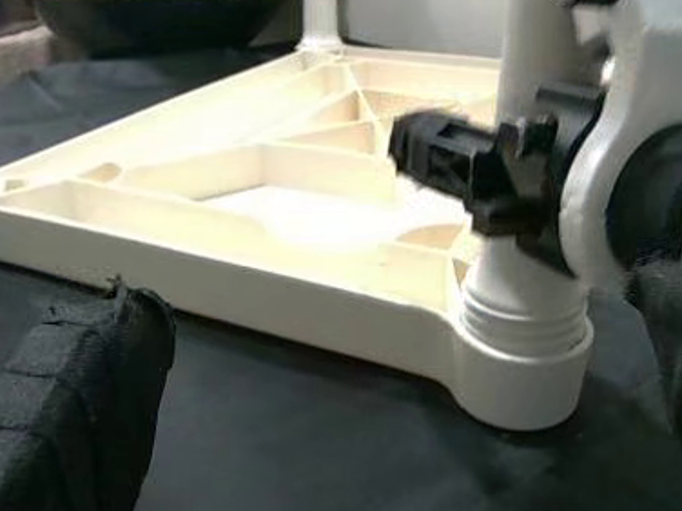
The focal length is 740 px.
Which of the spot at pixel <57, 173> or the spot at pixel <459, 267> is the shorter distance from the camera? The spot at pixel <459, 267>.
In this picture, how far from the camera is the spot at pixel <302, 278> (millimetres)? 310 millimetres.
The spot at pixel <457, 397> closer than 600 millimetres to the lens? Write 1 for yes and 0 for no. 1
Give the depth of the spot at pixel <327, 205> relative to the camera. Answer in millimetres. 454 millimetres.
